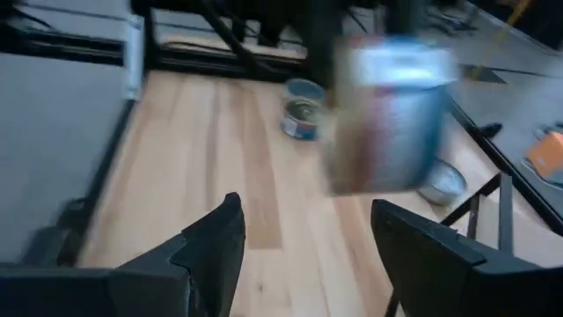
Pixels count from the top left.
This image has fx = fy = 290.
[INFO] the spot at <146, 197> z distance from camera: 387 millimeters
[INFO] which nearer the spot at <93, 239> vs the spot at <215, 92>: the spot at <93, 239>
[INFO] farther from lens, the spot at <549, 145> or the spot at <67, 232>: the spot at <549, 145>
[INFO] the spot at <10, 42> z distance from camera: 524 millimeters
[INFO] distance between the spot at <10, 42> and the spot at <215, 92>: 379 millimeters
